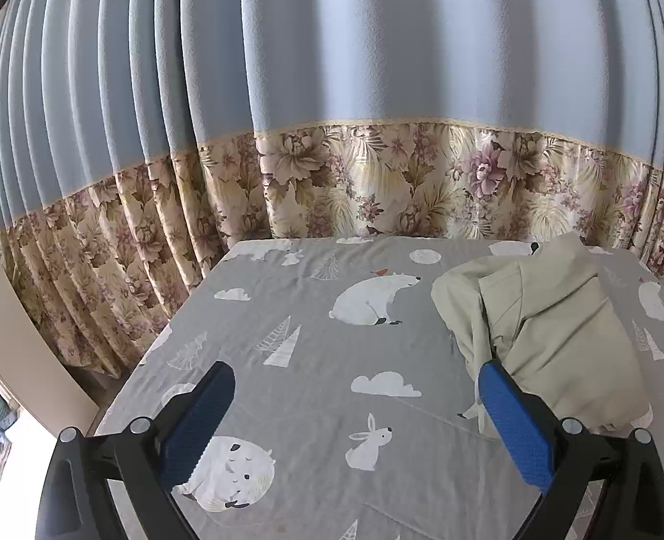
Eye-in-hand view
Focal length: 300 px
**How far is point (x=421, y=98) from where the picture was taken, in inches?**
About 20.5 in.

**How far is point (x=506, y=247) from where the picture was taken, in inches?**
About 21.6 in.

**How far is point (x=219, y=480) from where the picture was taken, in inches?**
About 9.3 in.

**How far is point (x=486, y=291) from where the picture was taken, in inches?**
About 11.4 in.

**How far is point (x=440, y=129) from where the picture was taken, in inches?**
About 22.7 in.

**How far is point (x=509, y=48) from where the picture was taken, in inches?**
About 15.4 in.

